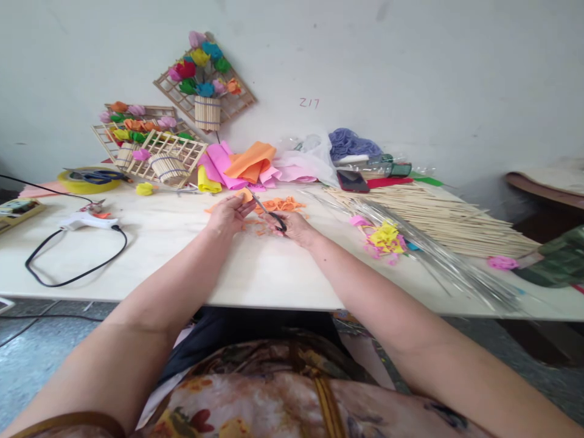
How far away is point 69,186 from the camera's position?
38.6 cm

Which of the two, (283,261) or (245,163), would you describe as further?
(245,163)

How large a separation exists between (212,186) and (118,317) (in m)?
0.41

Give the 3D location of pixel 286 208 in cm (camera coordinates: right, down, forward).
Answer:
(-1.7, -3.6, 47.6)

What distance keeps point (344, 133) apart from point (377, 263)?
1.806 feet

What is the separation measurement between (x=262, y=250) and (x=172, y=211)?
253mm

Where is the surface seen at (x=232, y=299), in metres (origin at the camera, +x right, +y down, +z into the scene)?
(-0.089, 0.157, 0.271)

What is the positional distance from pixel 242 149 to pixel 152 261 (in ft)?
1.93

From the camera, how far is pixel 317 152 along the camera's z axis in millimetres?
642

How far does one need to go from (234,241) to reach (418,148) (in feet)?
2.74

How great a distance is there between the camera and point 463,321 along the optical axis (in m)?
1.29

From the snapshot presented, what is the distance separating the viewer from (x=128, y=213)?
1.223ft

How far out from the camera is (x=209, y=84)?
0.50m

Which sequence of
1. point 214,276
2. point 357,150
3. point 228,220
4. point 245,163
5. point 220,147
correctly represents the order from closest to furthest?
point 214,276 < point 228,220 < point 245,163 < point 220,147 < point 357,150

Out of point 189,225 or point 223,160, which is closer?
point 189,225

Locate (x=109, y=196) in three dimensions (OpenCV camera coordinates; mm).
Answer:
(-469, -79, 416)

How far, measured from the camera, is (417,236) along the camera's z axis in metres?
0.43

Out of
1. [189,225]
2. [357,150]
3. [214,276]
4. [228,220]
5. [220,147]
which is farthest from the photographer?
[357,150]

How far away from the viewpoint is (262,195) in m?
0.54

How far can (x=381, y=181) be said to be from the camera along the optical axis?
667 millimetres

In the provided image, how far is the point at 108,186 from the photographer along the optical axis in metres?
0.44

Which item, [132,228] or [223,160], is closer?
[132,228]

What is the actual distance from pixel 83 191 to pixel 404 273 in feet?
2.48
